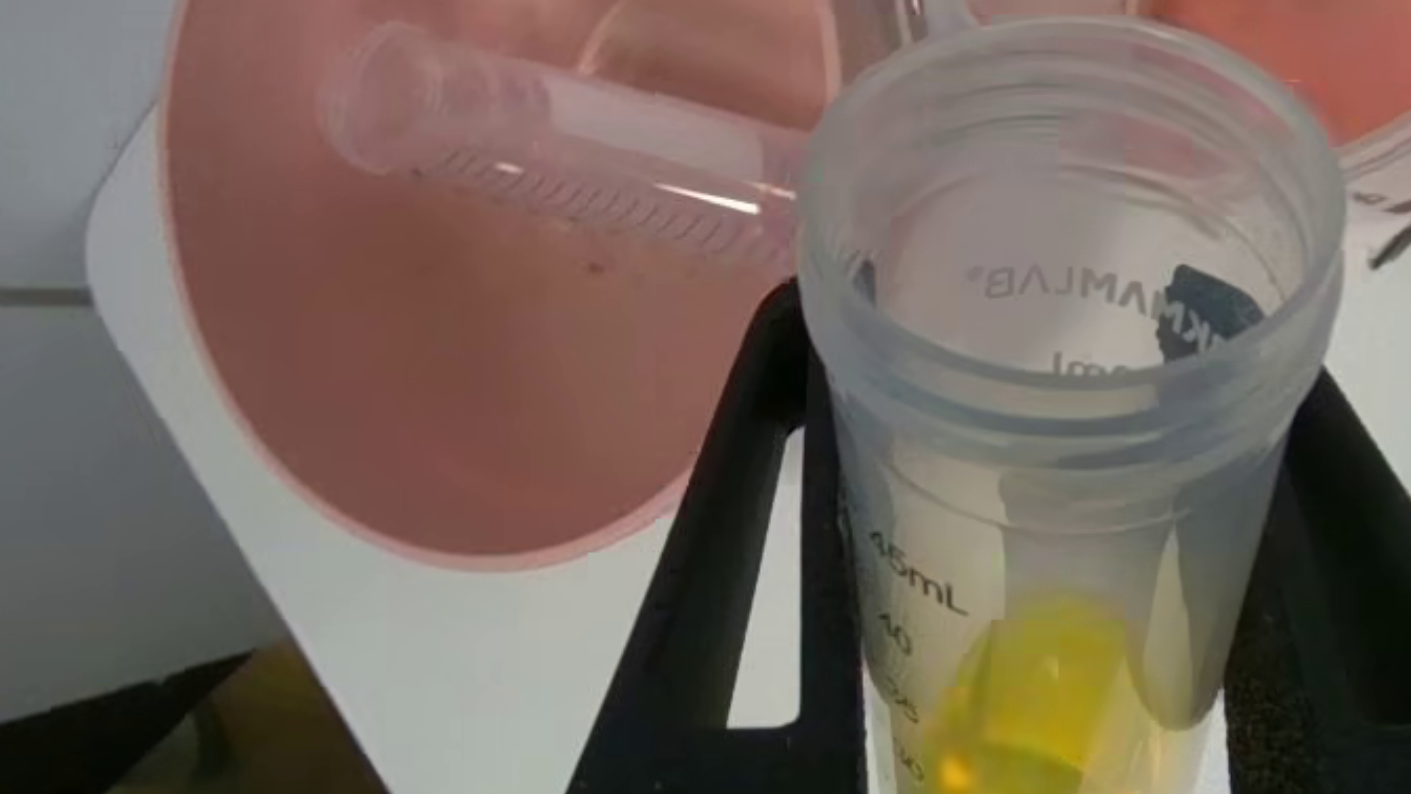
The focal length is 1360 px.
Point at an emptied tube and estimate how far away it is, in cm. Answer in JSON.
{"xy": [620, 160], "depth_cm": 26.5}
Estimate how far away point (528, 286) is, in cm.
30.3
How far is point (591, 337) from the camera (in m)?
0.299
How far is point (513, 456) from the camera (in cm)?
27.1
